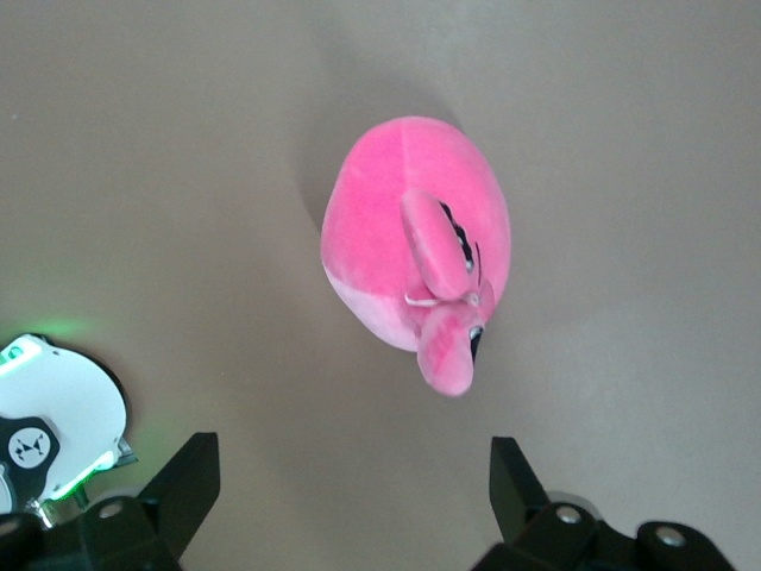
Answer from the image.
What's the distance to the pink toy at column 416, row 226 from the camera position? 24.5 centimeters
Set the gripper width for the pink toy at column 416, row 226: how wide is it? 14.5 centimeters
